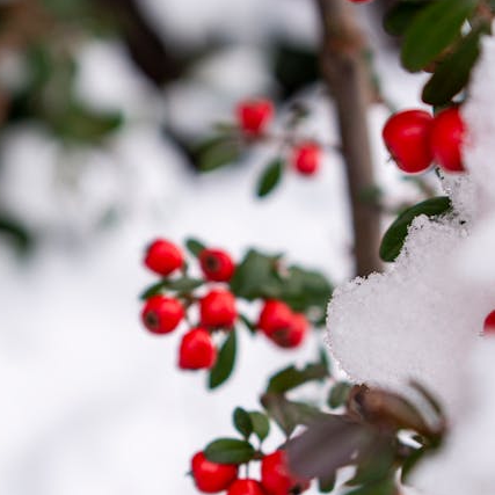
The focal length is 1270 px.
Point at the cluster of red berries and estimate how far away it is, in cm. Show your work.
Location: (210, 306)
Edge pixels: (145, 264), (300, 342)
Size in pixels = sqrt((300 - 145)**2 + (342 - 264)**2) = 174 px
True size ~ 2.4 cm
Distance from the camera = focal length * true size / size in pixels = 1270 * 2.4 / 174 = 17.5 cm
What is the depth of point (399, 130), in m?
0.140
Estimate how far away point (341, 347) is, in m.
0.140
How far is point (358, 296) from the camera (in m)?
0.142
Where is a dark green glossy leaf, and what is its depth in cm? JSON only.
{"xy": [437, 27], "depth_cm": 13.8}
